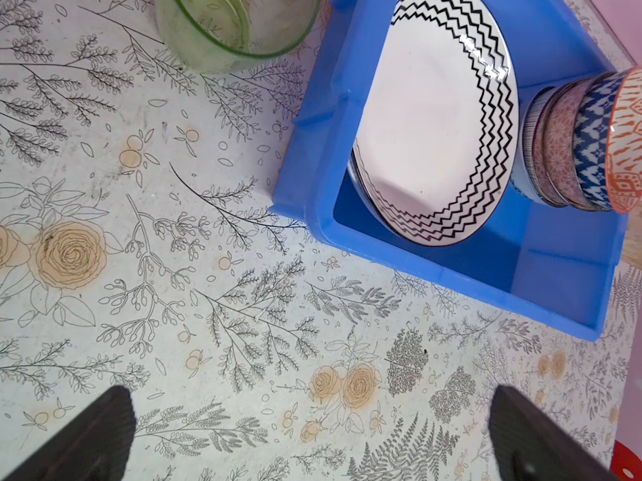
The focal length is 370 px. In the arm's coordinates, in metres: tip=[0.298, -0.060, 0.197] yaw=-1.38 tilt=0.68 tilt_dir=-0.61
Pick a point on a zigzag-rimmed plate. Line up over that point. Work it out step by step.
Zigzag-rimmed plate: at (434, 149)
Spot straight below the gripper: (171, 269)
Gap right in the image ≈ 0.231 m
Gap up in the image ≈ 0.087 m
Image right, in the arm's axes = (cos(yaw), sin(yaw)) = (cos(-1.38), sin(-1.38)) = (0.190, -0.982)
Image up, in the arm's axes = (-sin(yaw), cos(yaw)) = (0.982, 0.190)
Move = gap right * image right + gap up * image up = 0.231 * (0.190, -0.982) + 0.087 * (0.982, 0.190) = (0.129, -0.210) m
New position = tip + move = (0.298, -0.060) + (0.129, -0.210) = (0.427, -0.270) m
Distance to move = sqrt(0.129^2 + (-0.210)^2) = 0.246 m
Lined up already (within 0.02 m)? 0.246 >= 0.02, so no
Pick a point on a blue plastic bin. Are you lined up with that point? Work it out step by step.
Blue plastic bin: at (537, 262)
Spot straight below the gripper: (171, 269)
Gap right in the image ≈ 0.403 m
Gap up in the image ≈ -0.029 m
Image right, in the arm's axes = (cos(yaw), sin(yaw)) = (cos(-1.38), sin(-1.38)) = (0.190, -0.982)
Image up, in the arm's axes = (-sin(yaw), cos(yaw)) = (0.982, 0.190)
Move = gap right * image right + gap up * image up = 0.403 * (0.190, -0.982) + (-0.029) * (0.982, 0.190) = (0.048, -0.401) m
New position = tip + move = (0.298, -0.060) + (0.048, -0.401) = (0.346, -0.461) m
Distance to move = sqrt(0.048^2 + (-0.401)^2) = 0.404 m
Lined up (within 0.02 m)? 0.404 >= 0.02, so no
